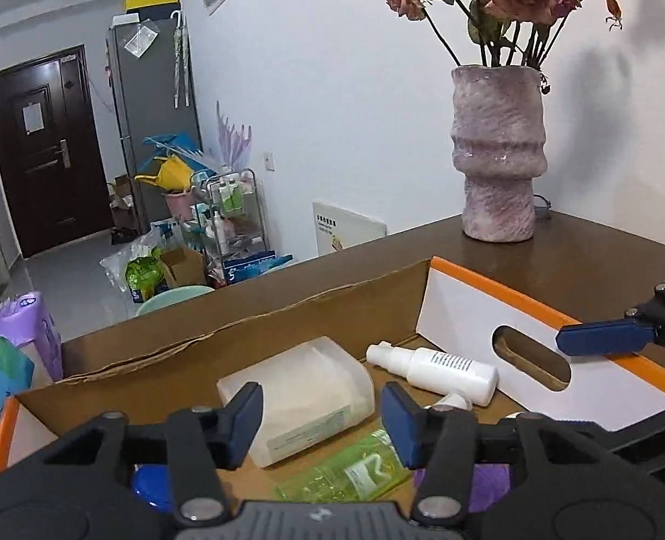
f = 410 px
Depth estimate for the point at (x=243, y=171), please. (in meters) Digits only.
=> 1.86
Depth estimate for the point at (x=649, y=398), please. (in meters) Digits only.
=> 0.16
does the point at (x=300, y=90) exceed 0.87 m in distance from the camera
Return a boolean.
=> True
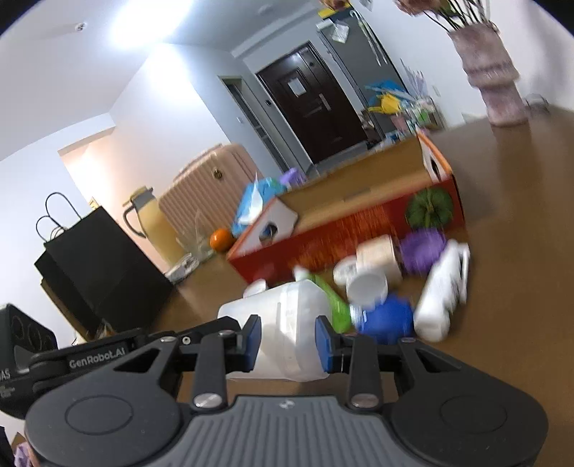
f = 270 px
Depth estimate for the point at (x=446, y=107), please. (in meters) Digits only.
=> 1.35
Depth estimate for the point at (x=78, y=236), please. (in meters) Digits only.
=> 0.50
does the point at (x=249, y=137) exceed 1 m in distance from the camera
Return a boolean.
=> True
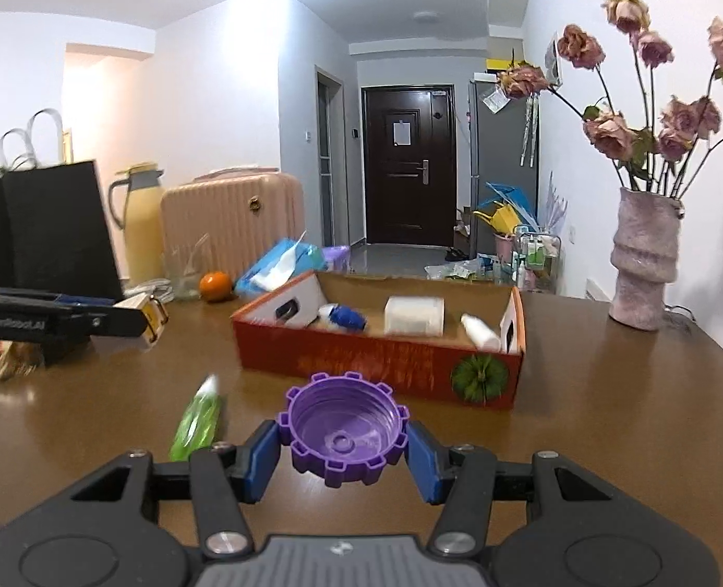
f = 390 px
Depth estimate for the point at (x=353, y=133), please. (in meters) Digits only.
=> 4.56
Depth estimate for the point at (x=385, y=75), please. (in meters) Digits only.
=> 4.42
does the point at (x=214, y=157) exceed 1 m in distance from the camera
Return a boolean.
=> True
